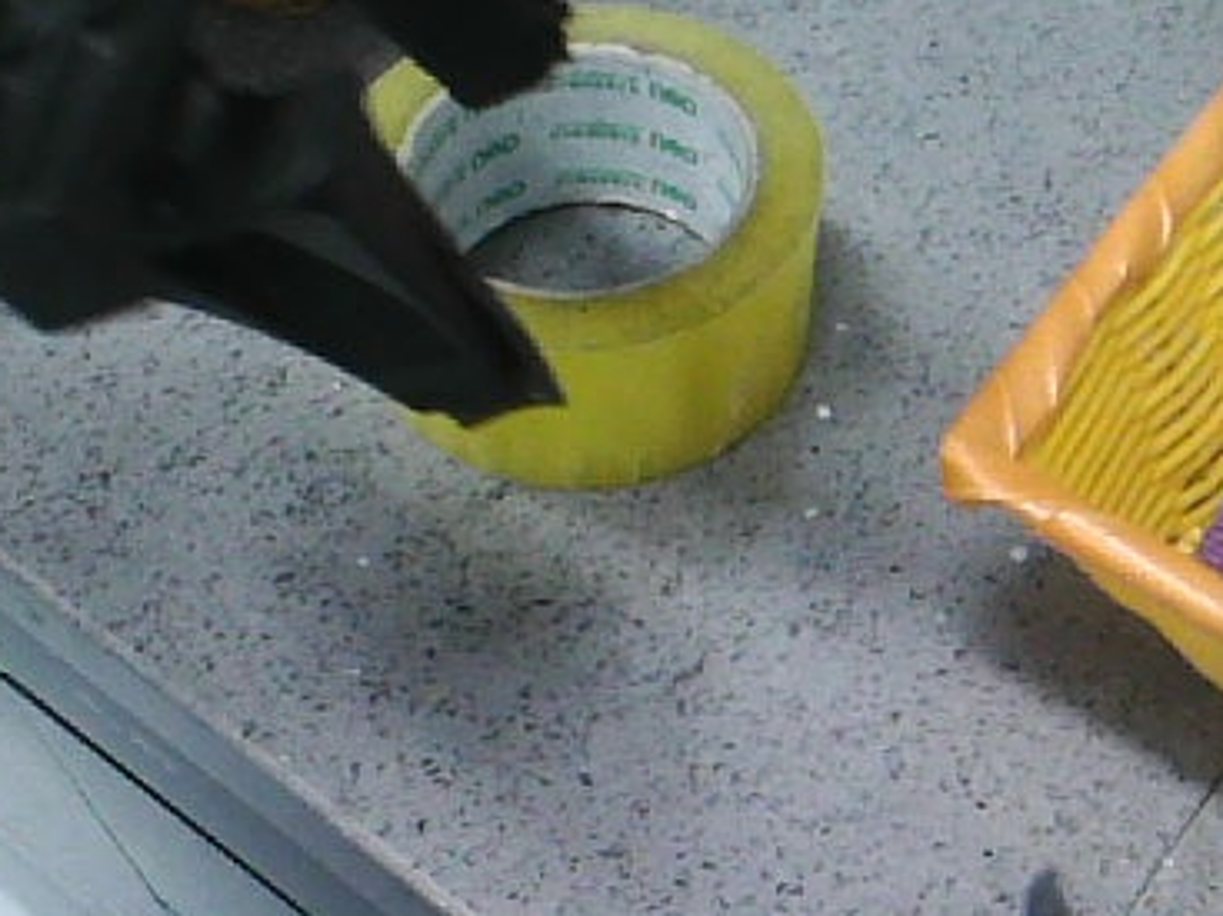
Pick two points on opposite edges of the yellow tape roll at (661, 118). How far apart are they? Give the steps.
Actual size ≈ 11.5 cm
Edge pixels: (580, 12), (645, 477)
Size in the image = √((645 - 580)² + (477 - 12)²) = 470 px
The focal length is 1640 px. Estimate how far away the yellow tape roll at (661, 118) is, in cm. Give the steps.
Depth = focal length × actual size / size in the image = 1640 × 11.5 / 470 = 40.1 cm
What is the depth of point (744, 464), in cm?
38.3
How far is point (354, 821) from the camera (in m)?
0.335
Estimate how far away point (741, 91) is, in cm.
37.9
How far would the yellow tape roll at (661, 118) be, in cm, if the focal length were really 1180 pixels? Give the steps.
Depth = focal length × actual size / size in the image = 1180 × 11.5 / 470 = 28.9 cm
